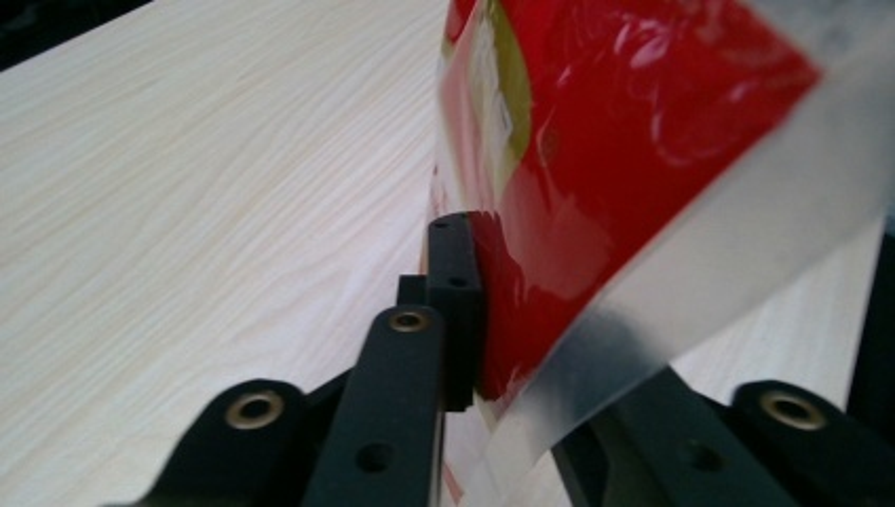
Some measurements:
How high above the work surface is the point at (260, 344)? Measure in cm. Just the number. 0.0
